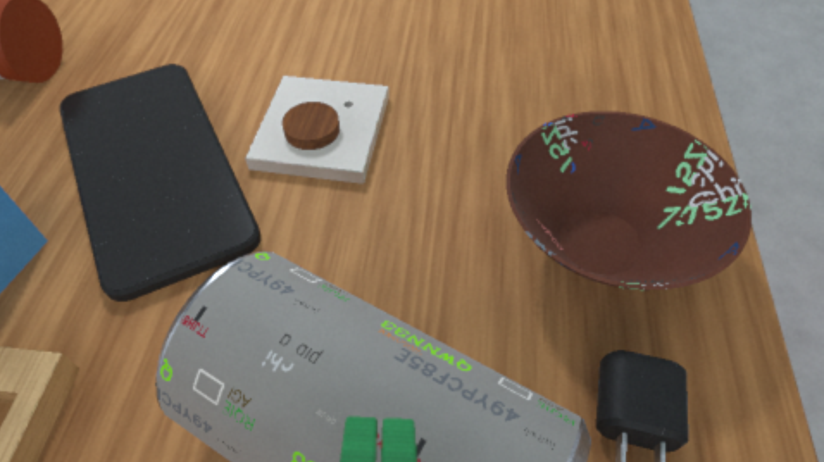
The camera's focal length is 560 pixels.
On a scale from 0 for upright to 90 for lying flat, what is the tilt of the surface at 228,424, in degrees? 34
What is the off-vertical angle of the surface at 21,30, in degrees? 0
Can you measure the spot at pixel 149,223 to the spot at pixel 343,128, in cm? 10.7
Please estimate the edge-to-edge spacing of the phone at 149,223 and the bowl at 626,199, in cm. 11.2
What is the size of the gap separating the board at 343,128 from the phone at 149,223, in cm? 0.8
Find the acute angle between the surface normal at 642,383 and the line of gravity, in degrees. 0
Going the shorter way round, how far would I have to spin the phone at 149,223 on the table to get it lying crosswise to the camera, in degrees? 62
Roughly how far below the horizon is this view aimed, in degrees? 52
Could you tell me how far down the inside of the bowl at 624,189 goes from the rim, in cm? 3.5
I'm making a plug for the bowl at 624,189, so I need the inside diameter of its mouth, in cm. 9.1
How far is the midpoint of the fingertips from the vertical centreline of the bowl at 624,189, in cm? 15.1
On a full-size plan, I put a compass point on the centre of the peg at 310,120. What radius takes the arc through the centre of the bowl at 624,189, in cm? 15.2
